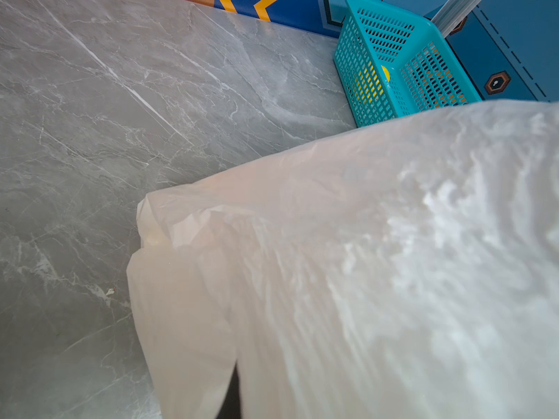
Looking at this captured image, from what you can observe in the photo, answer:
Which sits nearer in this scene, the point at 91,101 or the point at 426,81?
the point at 91,101

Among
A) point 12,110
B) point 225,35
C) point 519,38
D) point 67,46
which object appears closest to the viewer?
point 12,110

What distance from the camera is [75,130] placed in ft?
0.923

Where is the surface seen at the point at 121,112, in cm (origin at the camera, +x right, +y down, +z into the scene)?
(-22.6, -12.9, 31.4)

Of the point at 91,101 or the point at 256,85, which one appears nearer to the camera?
the point at 91,101

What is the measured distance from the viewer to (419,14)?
0.645 meters

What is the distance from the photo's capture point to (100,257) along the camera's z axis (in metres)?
0.247

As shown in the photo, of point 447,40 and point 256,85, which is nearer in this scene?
point 256,85

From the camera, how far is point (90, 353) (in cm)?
21.8

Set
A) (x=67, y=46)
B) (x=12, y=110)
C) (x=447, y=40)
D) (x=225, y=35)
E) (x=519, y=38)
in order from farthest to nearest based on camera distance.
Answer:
(x=447, y=40), (x=519, y=38), (x=225, y=35), (x=67, y=46), (x=12, y=110)

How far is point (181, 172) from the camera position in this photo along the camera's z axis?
12.50 inches

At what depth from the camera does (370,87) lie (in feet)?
1.438

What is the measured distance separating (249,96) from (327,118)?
161mm

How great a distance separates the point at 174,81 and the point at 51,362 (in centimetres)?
37.2

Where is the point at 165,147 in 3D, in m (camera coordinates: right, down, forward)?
(-0.164, -0.084, 0.322)

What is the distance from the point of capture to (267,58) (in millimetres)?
475

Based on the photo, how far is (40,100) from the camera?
0.276 meters

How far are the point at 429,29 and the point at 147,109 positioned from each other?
2.126ft

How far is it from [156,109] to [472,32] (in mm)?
767

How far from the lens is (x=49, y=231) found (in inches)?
9.28

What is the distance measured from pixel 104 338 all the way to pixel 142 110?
0.919ft

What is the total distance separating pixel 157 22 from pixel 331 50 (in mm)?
388

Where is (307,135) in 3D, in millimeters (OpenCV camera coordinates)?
(48, -128, 438)
